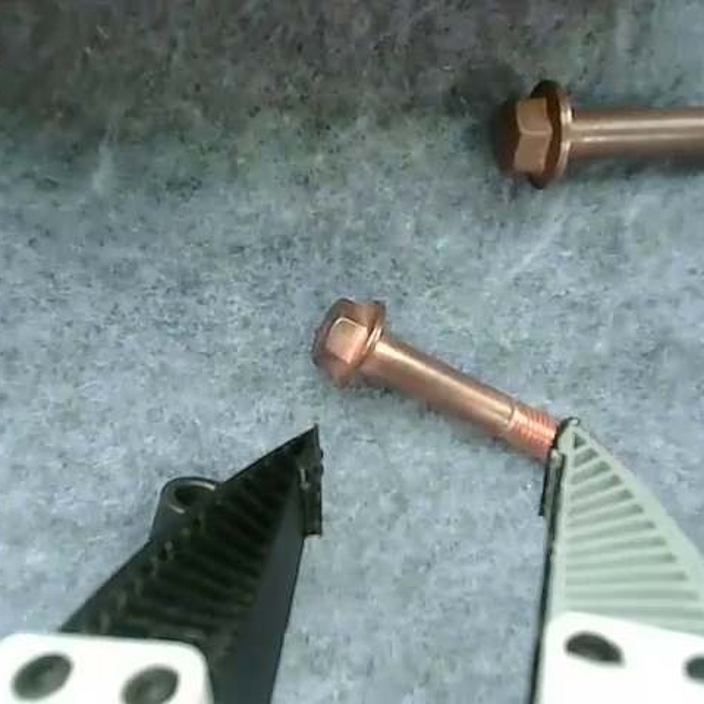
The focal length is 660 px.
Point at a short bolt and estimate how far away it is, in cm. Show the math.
Position in the image: (423, 380)
Edge pixels: (318, 327), (550, 415)
Size in the image = sqrt((550 - 318)**2 + (415 - 327)**2) = 248 px
Actual size ~ 5.8 cm
Depth = focal length * actual size / size in the image = 660 * 5.8 / 248 = 15.4 cm
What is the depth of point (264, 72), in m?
0.14
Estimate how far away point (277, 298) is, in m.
0.15
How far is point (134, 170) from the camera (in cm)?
13.9
